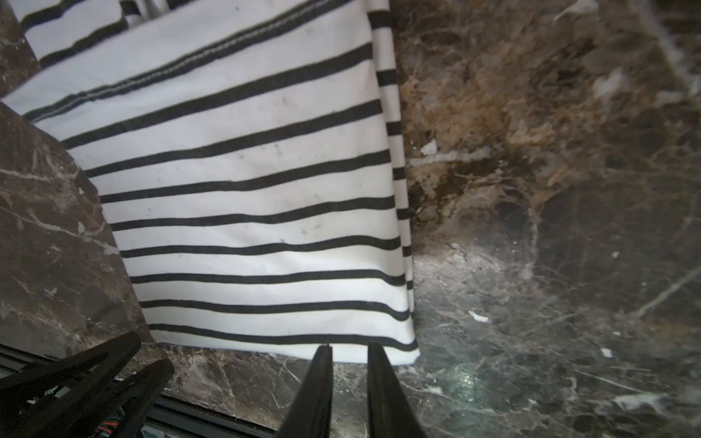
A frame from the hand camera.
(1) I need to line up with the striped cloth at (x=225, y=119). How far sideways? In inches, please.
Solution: Just about 2.4 inches left.
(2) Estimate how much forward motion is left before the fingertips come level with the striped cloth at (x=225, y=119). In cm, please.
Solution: About 6.4 centimetres, forward only.
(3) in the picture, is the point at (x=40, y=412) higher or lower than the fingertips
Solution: The point at (x=40, y=412) is lower in the picture.
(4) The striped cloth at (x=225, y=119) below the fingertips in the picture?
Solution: No.
